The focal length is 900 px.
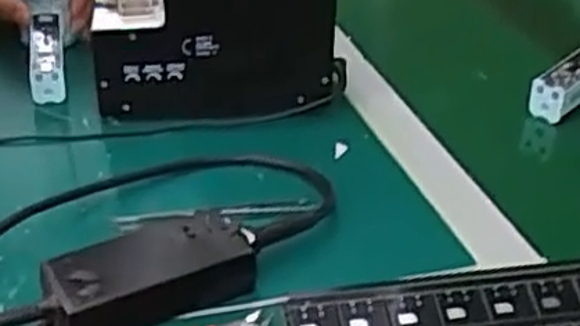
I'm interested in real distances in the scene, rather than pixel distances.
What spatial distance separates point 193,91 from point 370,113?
0.147 metres

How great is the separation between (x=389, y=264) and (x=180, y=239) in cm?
14.1

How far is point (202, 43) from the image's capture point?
66.5 centimetres

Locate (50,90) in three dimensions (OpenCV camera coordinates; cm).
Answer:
(-19.5, -5.9, 71.9)

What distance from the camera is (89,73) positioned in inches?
29.72

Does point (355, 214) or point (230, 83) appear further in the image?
point (230, 83)

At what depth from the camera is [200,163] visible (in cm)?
65.1

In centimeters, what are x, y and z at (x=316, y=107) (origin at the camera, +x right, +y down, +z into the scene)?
(2.0, -4.4, 70.6)

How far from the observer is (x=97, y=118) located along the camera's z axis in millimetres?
701

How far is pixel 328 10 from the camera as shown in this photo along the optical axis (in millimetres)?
677

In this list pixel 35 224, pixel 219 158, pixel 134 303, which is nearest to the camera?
pixel 134 303

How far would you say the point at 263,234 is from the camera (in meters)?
0.557

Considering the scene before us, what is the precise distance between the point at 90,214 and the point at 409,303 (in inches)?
8.87

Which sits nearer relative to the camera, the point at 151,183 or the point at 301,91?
the point at 151,183

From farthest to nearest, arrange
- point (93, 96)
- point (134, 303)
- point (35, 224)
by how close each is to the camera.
point (93, 96)
point (35, 224)
point (134, 303)

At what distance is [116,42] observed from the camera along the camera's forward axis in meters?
0.664

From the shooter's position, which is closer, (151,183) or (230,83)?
(151,183)

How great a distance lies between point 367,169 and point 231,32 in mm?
142

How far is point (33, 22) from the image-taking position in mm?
782

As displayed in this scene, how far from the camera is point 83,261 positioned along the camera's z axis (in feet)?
1.648

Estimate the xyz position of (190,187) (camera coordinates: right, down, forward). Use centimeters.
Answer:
(-7.0, 1.7, 63.1)

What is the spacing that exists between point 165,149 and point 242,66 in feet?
0.286

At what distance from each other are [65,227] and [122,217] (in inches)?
1.48
